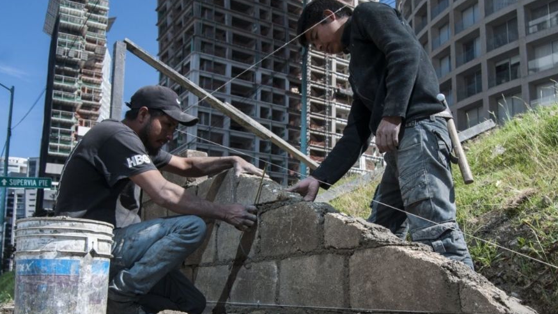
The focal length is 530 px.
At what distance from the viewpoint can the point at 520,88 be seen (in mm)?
31138

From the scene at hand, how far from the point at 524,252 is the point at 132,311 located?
7.91 feet

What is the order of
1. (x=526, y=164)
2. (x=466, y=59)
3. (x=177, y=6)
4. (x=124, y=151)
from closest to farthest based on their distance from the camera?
(x=124, y=151), (x=526, y=164), (x=466, y=59), (x=177, y=6)

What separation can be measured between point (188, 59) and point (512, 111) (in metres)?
29.7

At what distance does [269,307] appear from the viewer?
300 cm

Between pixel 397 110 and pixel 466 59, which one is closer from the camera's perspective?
pixel 397 110

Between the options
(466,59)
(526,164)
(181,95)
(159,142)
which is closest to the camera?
(159,142)

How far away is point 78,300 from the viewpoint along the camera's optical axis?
98.7 inches

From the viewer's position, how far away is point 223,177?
376 cm

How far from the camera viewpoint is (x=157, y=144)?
139 inches

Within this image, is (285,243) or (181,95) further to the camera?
(181,95)

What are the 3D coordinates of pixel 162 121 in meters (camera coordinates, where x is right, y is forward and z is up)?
(-0.76, 3.43, 0.23)

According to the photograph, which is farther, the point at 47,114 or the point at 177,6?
the point at 177,6

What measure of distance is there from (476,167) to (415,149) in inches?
129

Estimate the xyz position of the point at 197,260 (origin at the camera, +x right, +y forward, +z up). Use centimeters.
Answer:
(-60, 392, -76)

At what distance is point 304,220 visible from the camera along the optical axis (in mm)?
2858

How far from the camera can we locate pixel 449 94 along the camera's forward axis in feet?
122

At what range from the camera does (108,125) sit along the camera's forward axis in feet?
10.2

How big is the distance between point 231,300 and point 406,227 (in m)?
1.18

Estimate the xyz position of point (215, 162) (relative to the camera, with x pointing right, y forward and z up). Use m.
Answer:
(-0.48, 3.95, -0.04)

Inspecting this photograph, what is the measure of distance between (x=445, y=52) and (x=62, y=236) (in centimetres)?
3814

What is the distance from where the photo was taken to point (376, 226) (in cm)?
253

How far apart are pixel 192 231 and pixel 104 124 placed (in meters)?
0.82
